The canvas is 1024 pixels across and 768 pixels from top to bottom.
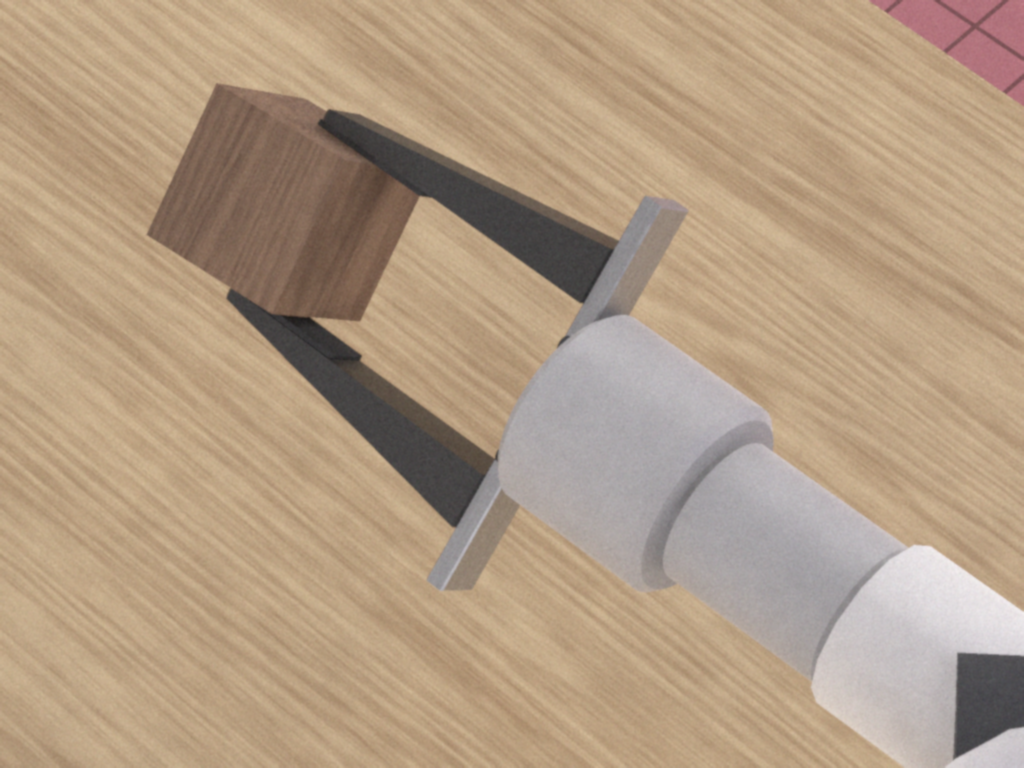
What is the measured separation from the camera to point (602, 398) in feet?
3.563

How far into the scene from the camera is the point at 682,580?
1.088m

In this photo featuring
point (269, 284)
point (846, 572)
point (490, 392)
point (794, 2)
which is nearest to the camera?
point (846, 572)

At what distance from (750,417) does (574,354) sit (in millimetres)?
48

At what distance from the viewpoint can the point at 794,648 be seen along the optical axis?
1068mm

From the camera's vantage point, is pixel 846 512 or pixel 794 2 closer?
pixel 846 512

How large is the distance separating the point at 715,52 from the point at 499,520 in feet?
0.789

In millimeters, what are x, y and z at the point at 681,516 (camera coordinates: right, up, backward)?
(43, -34, -1079)

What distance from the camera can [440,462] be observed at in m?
1.127

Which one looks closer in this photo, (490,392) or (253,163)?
(253,163)

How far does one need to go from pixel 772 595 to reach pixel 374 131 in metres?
0.176

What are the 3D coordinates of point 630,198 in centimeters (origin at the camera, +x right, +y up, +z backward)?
(3.6, 5.6, -128.0)

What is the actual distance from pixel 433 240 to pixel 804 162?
0.382ft

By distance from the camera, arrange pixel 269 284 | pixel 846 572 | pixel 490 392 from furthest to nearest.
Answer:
pixel 490 392
pixel 269 284
pixel 846 572

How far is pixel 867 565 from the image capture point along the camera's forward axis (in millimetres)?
1061

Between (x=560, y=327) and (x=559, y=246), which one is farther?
(x=560, y=327)

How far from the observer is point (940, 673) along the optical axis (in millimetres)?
1041

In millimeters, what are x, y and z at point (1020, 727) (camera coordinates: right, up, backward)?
(123, -83, -1020)

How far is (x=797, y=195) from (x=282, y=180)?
8.07 inches

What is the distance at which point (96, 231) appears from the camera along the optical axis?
128.1cm

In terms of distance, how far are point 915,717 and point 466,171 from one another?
7.95 inches

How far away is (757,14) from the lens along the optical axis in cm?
132.2

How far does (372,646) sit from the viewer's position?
1.188 metres
